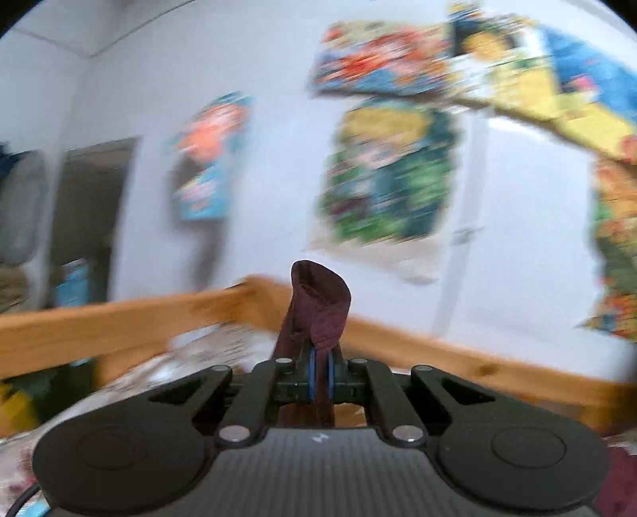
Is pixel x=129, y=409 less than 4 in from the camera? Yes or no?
yes
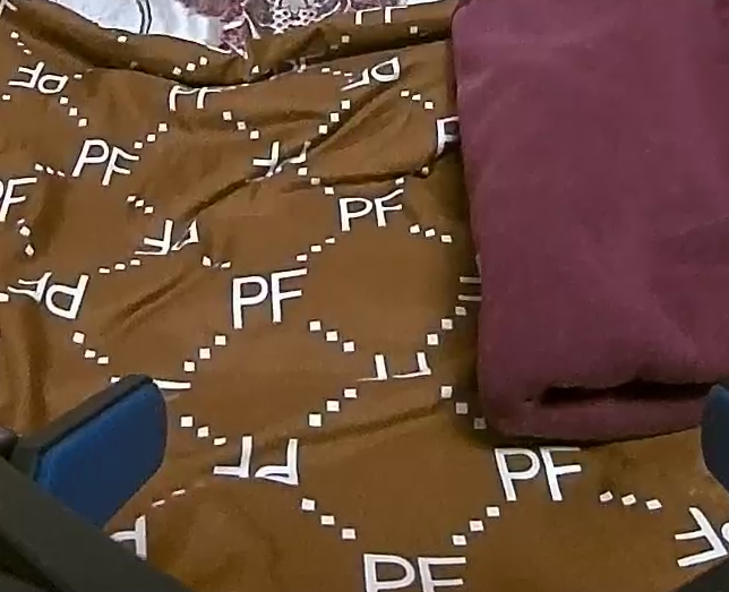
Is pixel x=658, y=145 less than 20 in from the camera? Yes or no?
yes
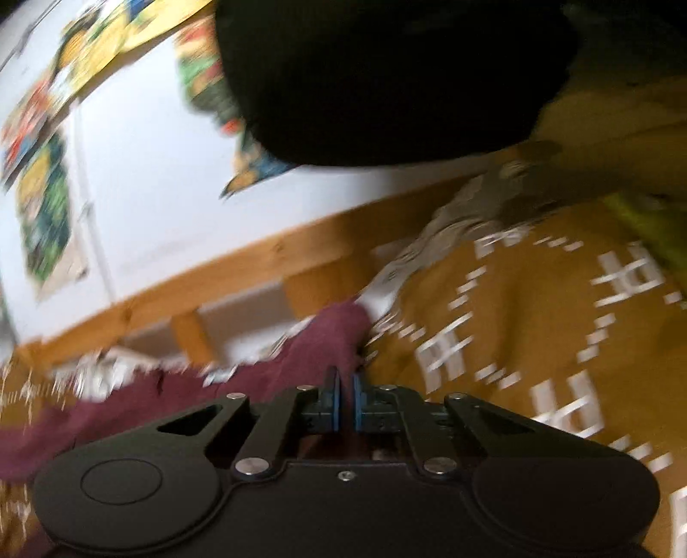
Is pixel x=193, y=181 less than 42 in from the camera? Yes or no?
yes
